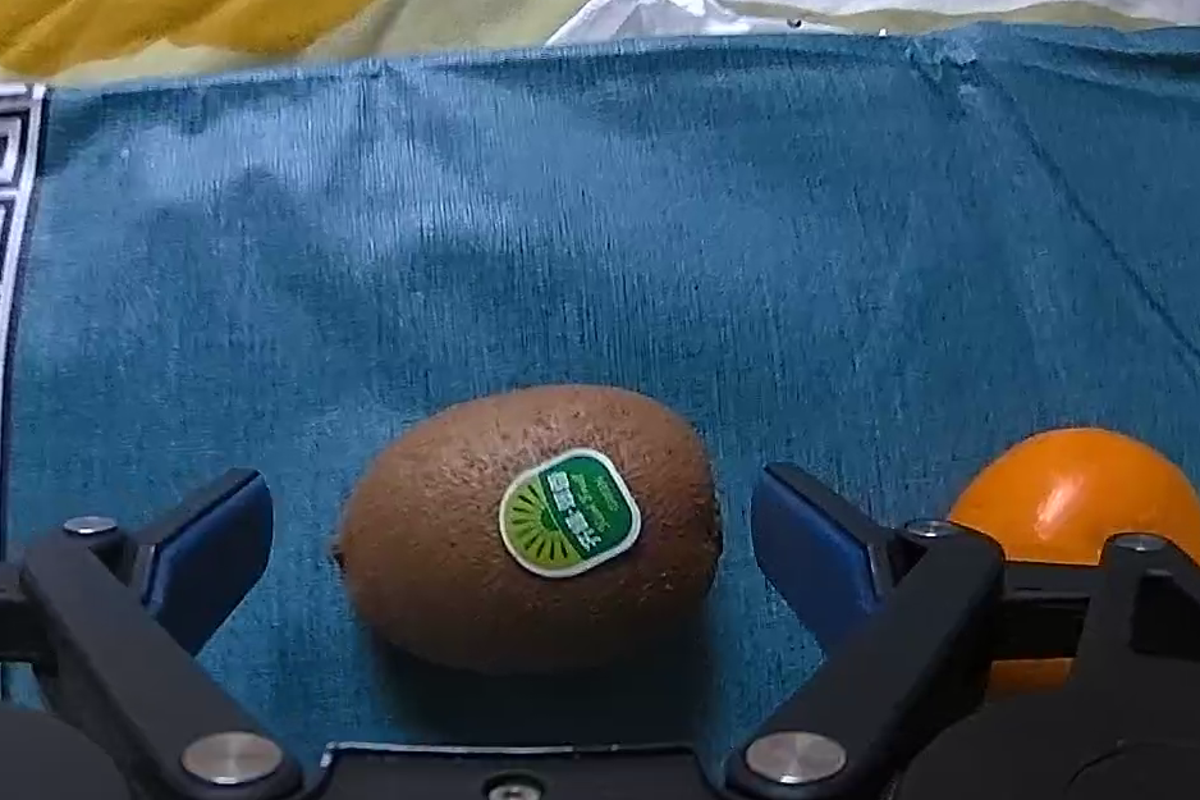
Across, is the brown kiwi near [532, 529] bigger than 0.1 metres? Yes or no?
no
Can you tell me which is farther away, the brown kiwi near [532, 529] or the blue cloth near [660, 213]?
It's the blue cloth.
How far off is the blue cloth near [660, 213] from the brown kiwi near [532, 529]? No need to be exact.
About 9 centimetres apart.
